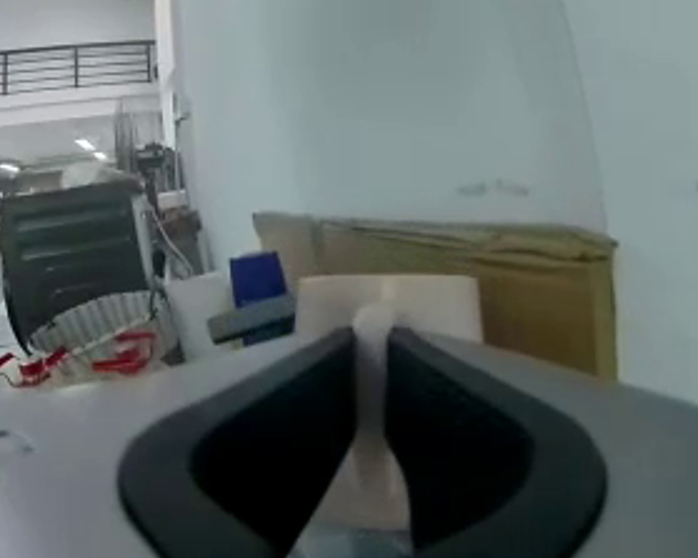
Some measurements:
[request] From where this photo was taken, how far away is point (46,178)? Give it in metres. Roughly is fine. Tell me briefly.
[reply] The camera is 5.2 meters from point (46,178).
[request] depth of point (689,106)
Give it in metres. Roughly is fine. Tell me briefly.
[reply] Approximately 0.1 meters.
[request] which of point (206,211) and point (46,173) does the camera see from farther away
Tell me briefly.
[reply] Point (46,173) is further away.
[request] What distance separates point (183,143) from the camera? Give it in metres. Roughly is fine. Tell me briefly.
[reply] It's roughly 1.8 meters from the lens.
